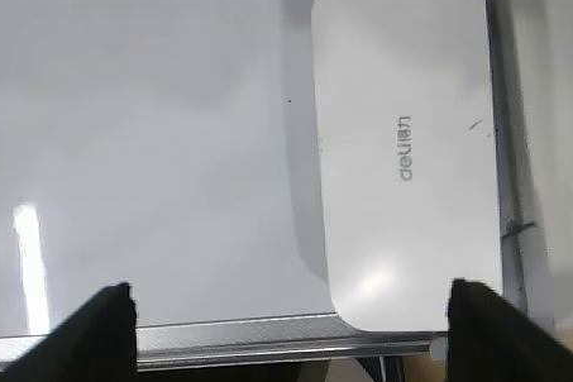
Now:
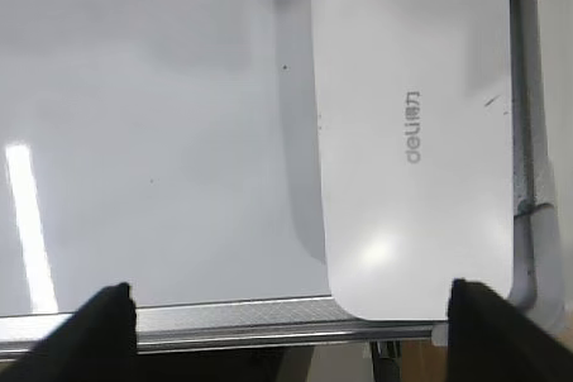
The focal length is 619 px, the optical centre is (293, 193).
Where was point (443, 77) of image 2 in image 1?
[432, 105]
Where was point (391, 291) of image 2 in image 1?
[388, 303]
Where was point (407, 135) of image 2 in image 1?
[400, 155]
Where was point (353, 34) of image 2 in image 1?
[350, 67]
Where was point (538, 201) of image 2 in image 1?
[524, 221]
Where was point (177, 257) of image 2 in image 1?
[187, 279]
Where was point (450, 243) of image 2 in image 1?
[443, 256]
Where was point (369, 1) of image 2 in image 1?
[365, 39]
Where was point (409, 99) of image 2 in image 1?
[400, 122]
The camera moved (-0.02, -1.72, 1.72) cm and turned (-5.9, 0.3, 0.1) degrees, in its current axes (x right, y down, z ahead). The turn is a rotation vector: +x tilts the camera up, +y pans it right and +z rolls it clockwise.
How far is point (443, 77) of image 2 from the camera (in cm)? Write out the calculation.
In image 1: (432, 105)
Lens distortion: small
Corrected for the turn = (432, 105) rotated by (5.9, -0.3, -0.1) degrees = (431, 39)
Disparity in y = 39 - 77 = -38 px
Pixels from centre = 39 - 193 = -154 px
Depth = (focal length * move down - pixels from centre * move ahead) / disparity = (619 * (-1.72) - (-154) * 1.72) / (-38) = (-1064.68 - (-264.88)) / (-38) = -799.8 / (-38) = 21.0 cm
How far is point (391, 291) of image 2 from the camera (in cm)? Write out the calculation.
In image 1: (388, 303)
Lens distortion: small
Corrected for the turn = (388, 303) rotated by (5.9, -0.3, -0.1) degrees = (384, 238)
Disparity in y = 238 - 291 = -53 px
Pixels from centre = 238 - 193 = 45 px
Depth = (focal length * move down - pixels from centre * move ahead) / disparity = (619 * (-1.72) - 45 * 1.72) / (-53) = (-1064.68 - 77.4) / (-53) = -1142.08 / (-53) = 21.5 cm
